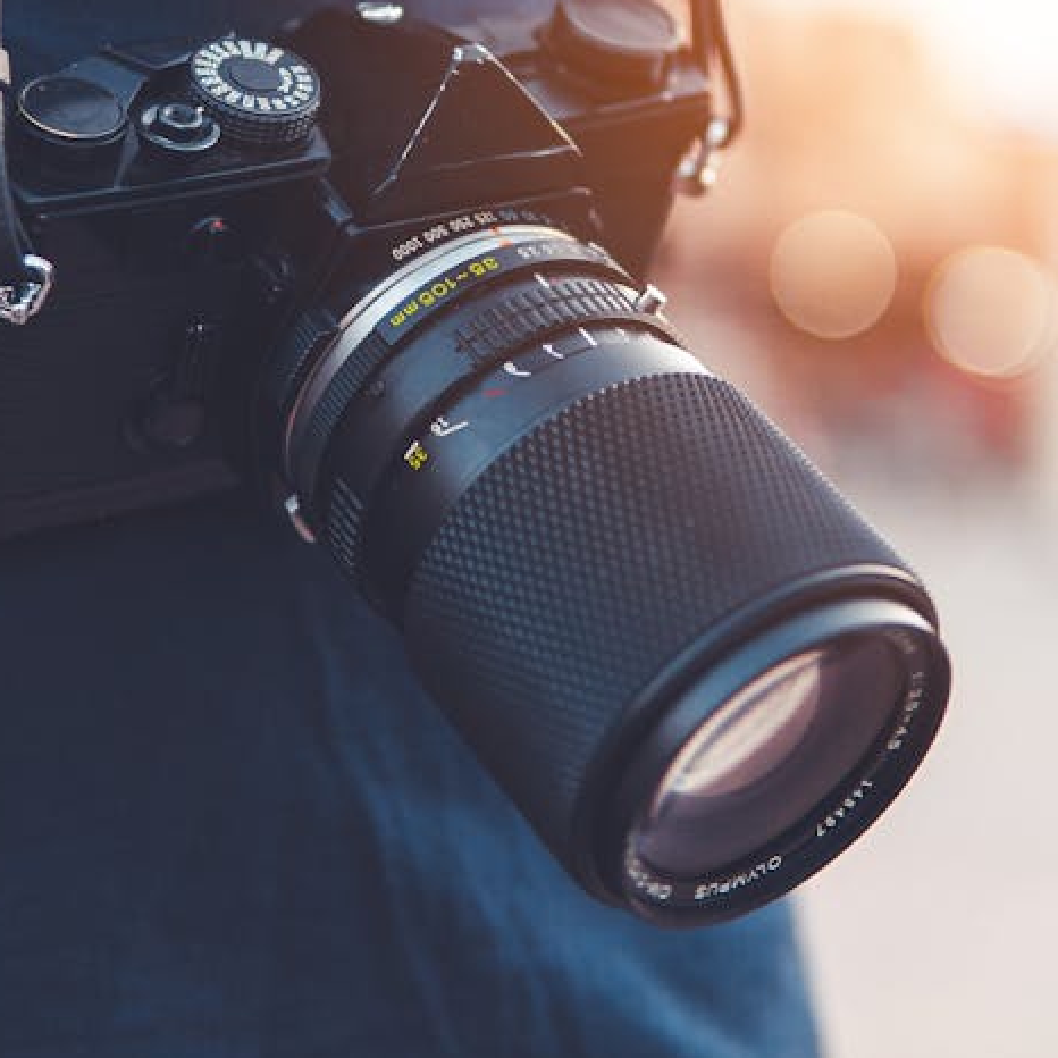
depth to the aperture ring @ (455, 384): 41.1 centimetres
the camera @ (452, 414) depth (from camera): 40.9 centimetres
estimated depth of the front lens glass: 40.9 centimetres
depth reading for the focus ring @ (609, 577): 38.0 centimetres
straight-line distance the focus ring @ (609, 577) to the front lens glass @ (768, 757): 4.8 centimetres
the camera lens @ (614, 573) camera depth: 38.0 centimetres
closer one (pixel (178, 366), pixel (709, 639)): Pixel (709, 639)
